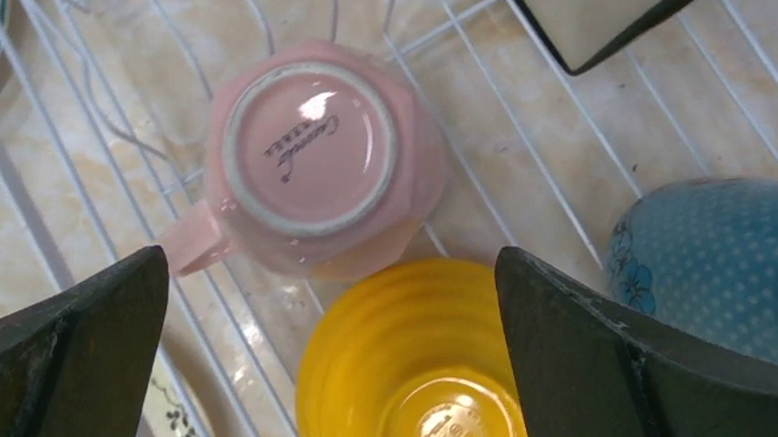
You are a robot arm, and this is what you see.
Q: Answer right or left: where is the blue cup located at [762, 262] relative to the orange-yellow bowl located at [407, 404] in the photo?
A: Right
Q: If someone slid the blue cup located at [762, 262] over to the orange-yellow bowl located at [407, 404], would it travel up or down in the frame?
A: Down
